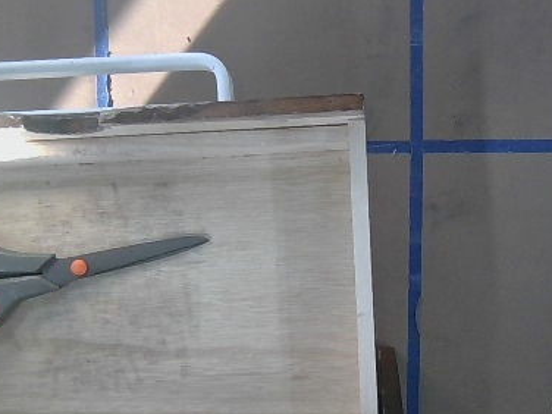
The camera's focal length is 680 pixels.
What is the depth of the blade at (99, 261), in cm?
41.4
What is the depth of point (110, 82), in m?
0.53
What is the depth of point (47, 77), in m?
0.39
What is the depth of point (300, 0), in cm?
51.6
